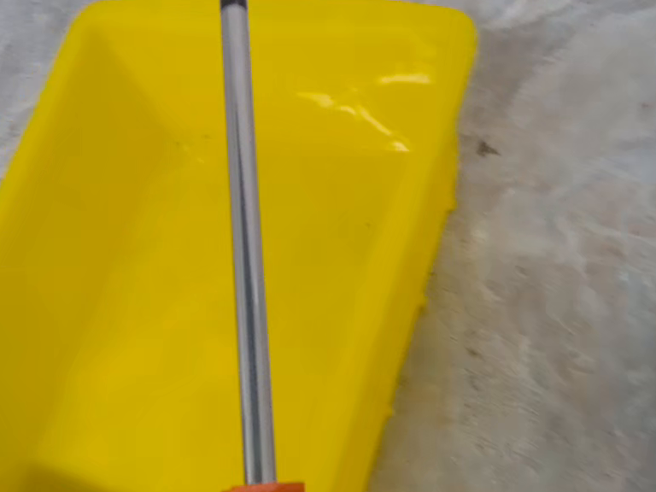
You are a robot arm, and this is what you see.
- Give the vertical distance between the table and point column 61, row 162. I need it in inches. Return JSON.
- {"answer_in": 2.3}
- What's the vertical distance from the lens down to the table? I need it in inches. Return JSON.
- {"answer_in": 9.6}
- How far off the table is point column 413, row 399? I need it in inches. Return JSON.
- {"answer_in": 0.0}
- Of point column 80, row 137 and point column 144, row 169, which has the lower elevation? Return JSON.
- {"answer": "point column 144, row 169"}
